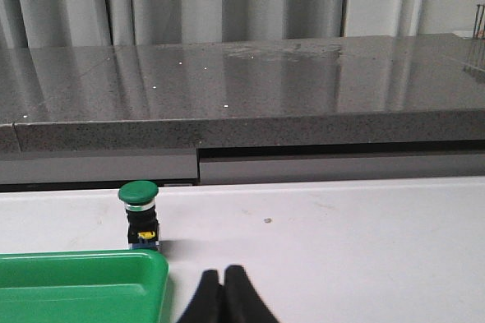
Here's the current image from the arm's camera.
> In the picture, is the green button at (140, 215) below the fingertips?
No.
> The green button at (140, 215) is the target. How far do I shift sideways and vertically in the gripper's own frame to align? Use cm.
Move 8.0 cm to the left and 9.1 cm down.
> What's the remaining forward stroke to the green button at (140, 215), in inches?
10.1 in.
